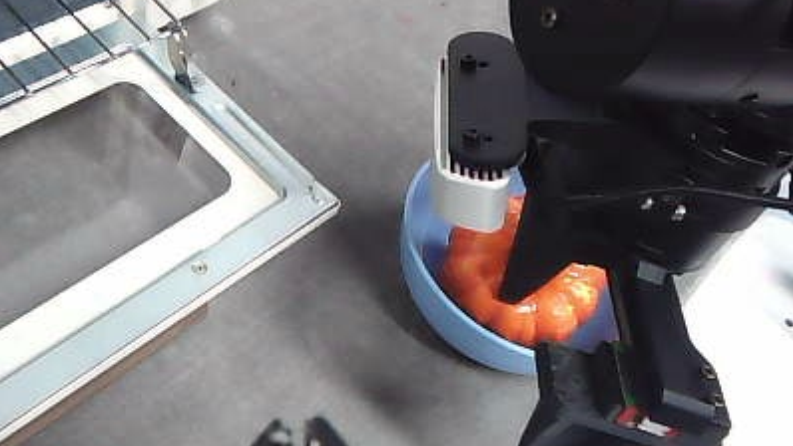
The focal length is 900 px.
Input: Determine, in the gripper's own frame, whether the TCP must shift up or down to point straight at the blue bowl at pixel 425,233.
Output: In gripper coordinates, pointing straight at the blue bowl at pixel 425,233 requires the gripper to move down.
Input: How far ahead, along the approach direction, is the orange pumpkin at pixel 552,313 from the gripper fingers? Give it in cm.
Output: Close to 28.6 cm.
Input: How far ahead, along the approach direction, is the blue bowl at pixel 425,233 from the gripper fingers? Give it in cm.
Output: Close to 33.4 cm.
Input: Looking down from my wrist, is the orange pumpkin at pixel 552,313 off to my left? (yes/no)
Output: No.
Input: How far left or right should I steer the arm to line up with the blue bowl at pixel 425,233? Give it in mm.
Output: Estimate: 67 mm to the right.
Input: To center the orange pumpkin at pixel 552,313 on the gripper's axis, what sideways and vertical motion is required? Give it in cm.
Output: Go 12.4 cm to the right and 12.2 cm down.
